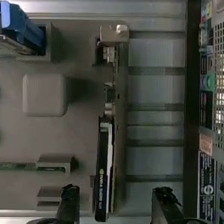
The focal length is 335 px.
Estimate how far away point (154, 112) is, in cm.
36.9
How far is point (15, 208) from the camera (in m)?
0.36
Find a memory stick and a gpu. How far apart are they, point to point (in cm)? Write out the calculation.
Memory stick: at (1, 165), depth ≈ 35.0 cm
Gpu: at (104, 162), depth ≈ 28.9 cm
Offset in the image plane ≈ 10.9 cm
Depth offset = 35.0 - 28.9 = 6.1 cm
Distance = √(offset in the image plane² + depth offset²) = √(10.9² + 6.1²) = 12.5 cm
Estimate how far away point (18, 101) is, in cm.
35.9
